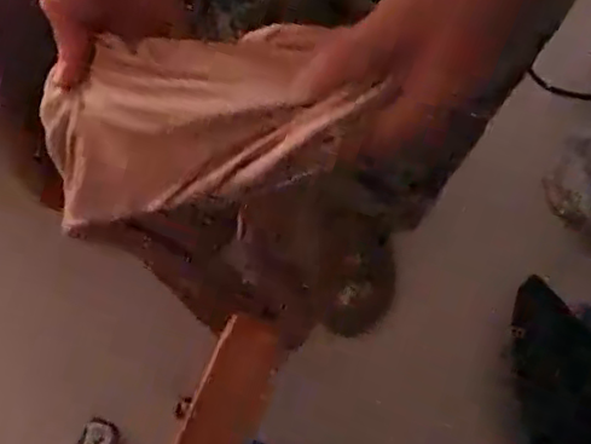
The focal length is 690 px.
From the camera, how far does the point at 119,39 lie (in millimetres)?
399

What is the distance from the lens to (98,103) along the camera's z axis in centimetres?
40.2

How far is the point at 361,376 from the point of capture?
763mm

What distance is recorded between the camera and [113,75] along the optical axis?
15.66 inches

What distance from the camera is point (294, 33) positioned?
390mm

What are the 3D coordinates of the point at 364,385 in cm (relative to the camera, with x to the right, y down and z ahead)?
(7.2, 17.7, 75.7)

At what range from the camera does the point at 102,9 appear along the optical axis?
1.304 ft

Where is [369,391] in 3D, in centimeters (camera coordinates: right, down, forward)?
(7.6, 18.3, 75.2)

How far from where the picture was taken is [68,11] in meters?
0.392

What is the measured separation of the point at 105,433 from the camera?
0.868 m

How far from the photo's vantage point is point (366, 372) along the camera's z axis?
2.500 ft

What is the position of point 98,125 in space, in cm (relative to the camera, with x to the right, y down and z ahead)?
(-12.1, -5.9, 40.8)
